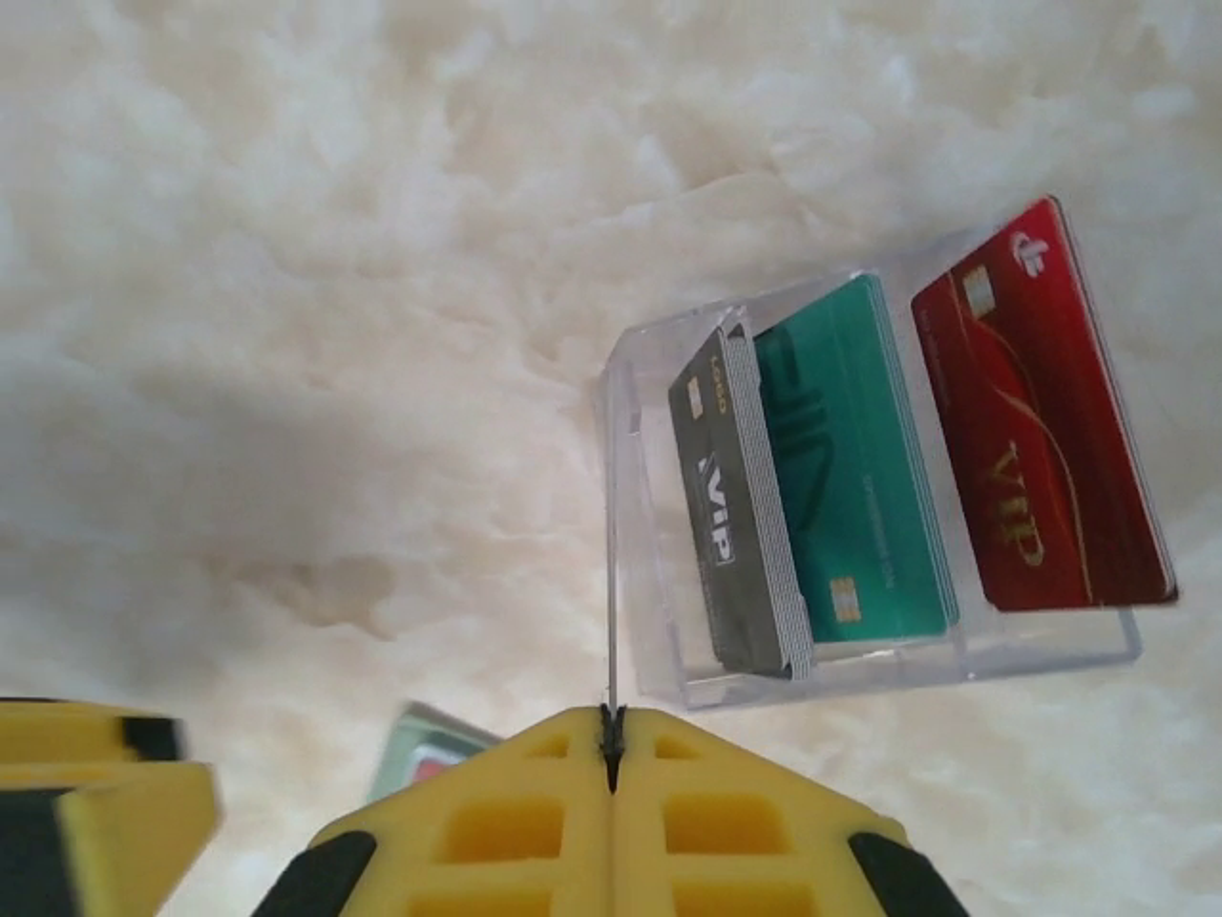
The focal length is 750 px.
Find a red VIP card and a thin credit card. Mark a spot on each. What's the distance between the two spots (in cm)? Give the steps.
Red VIP card: at (1041, 409), depth: about 16.6 cm
Thin credit card: at (611, 554), depth: about 24.2 cm
Offset across the image: about 10.4 cm
Depth offset = 24.2 - 16.6 = 7.6 cm
Total distance = sqrt(offset across the image^2 + depth offset^2) = sqrt(10.4^2 + 7.6^2) = 12.9 cm
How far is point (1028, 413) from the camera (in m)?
0.17
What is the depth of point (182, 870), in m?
0.16
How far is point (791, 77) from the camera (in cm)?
25.8
